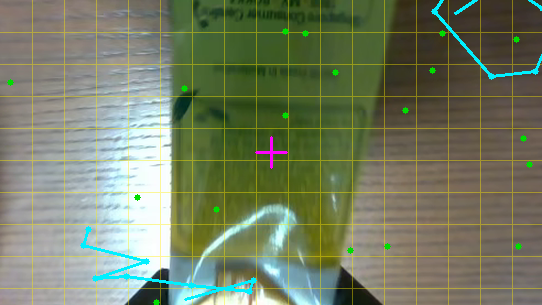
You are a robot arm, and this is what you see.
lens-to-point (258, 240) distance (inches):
2.8
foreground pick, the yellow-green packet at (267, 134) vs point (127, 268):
yellow-green packet at (267, 134)
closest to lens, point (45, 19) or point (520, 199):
point (45, 19)
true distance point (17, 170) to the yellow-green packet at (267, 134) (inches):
4.4
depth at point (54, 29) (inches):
4.2
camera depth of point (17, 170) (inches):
4.8
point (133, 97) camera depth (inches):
4.5
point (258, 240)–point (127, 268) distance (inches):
3.8
